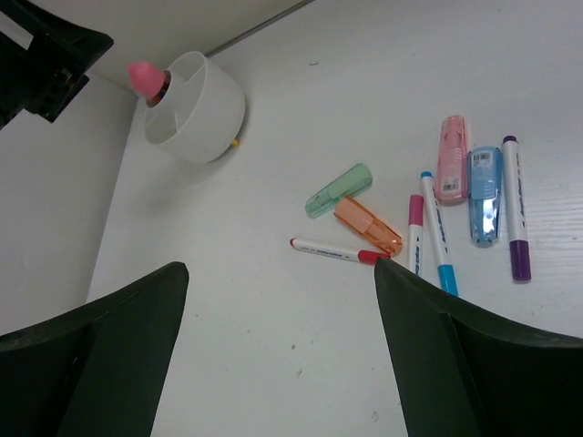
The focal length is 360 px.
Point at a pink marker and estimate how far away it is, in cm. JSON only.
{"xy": [452, 166], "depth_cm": 32.3}
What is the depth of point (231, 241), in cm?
49.0
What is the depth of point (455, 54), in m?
0.365
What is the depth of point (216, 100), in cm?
48.6
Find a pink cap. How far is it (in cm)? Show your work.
Location: (147, 77)
Edge pixels: (128, 67), (160, 88)
Size in the image = √((160 - 128)² + (88 - 67)²) = 38 px
Real size ≈ 4.8 cm
Depth = focal length · real size / size in the image = 360 · 4.8 / 38 = 45.5 cm
